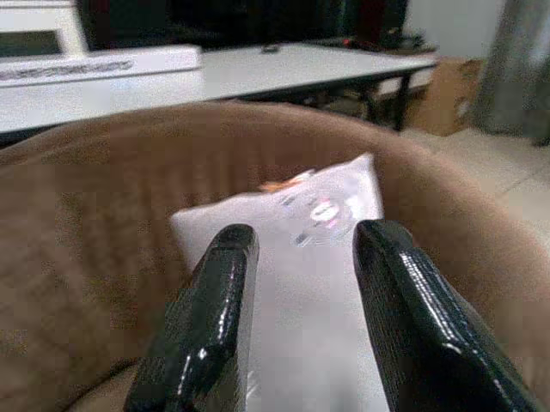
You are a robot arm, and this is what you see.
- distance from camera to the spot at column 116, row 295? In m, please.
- 0.502 meters
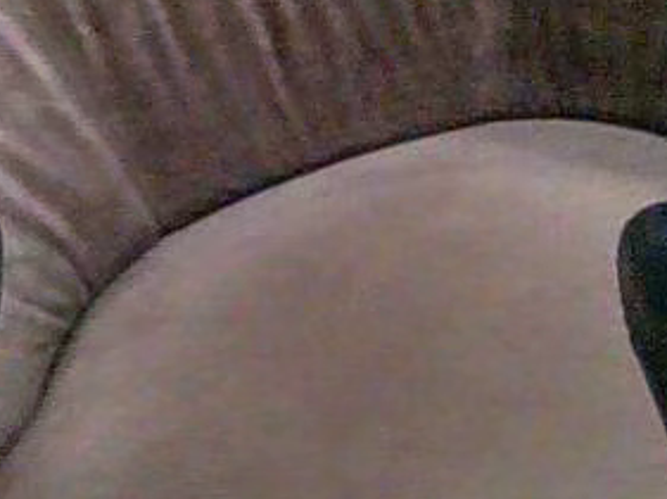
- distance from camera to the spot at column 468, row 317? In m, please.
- 0.633 meters
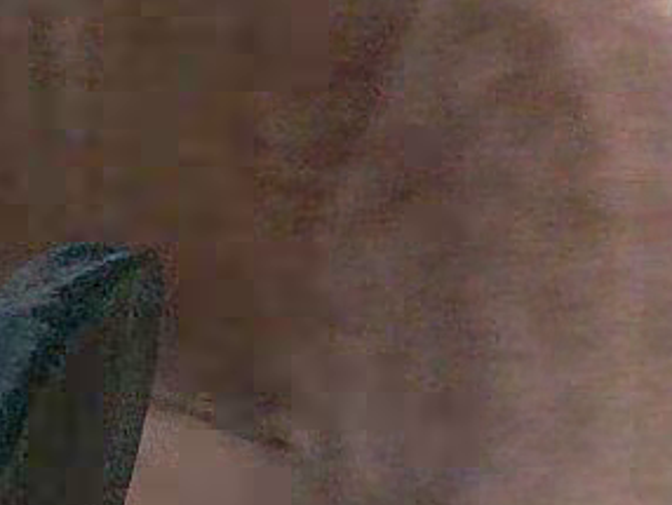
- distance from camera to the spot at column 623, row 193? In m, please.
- 0.368 meters
